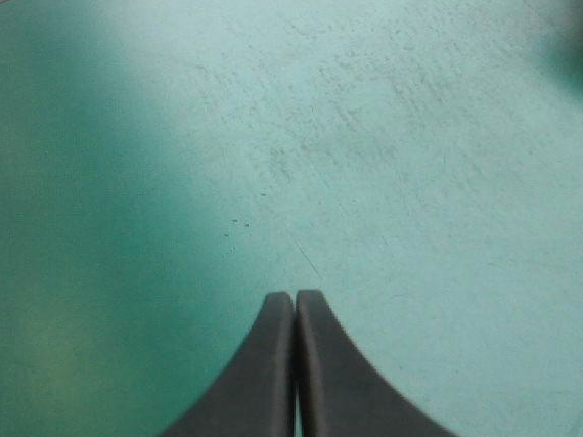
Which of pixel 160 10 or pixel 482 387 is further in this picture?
pixel 160 10

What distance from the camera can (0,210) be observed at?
0.424m

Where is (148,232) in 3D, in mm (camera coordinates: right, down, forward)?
(-109, 11, 389)

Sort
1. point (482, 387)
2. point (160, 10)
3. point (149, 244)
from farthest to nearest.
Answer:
point (160, 10)
point (149, 244)
point (482, 387)

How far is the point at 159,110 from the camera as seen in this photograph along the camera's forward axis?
0.460 m

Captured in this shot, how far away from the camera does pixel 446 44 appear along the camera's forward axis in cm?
44.8

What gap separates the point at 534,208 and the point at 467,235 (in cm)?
5.0

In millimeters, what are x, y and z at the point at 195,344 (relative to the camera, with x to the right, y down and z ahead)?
(-63, 82, 336)

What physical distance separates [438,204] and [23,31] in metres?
0.490

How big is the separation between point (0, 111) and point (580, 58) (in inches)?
20.71

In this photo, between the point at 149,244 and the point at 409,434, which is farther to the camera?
the point at 149,244

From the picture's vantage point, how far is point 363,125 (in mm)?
413

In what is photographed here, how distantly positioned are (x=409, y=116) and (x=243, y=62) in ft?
0.554

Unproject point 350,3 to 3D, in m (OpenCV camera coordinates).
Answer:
(0.059, -0.215, 0.498)

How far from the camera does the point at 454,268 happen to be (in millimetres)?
336

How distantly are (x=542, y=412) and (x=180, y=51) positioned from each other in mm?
426

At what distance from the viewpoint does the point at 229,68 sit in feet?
1.561

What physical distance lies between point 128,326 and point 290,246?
124mm

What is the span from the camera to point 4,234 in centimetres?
41.0

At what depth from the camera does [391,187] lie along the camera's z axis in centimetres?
37.7

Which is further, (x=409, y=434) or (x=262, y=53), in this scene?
(x=262, y=53)

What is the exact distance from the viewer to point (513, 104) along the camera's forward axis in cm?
40.1

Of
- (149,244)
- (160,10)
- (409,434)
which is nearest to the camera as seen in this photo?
(409,434)
